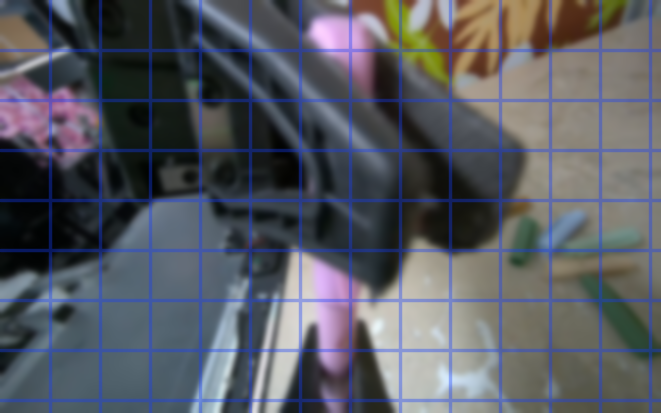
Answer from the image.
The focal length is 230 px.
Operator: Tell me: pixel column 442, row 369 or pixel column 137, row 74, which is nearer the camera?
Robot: Pixel column 137, row 74
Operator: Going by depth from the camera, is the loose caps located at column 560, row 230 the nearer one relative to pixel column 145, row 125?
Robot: Nope
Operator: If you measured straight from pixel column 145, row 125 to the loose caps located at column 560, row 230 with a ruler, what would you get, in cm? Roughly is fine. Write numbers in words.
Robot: Thirty-three centimetres
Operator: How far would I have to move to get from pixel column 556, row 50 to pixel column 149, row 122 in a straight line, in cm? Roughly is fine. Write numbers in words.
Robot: Seventy centimetres
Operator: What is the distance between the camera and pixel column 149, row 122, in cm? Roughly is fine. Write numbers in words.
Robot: Seven centimetres
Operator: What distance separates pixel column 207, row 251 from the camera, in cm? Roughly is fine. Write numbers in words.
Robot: Forty-six centimetres
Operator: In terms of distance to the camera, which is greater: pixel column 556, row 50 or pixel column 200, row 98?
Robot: Pixel column 556, row 50
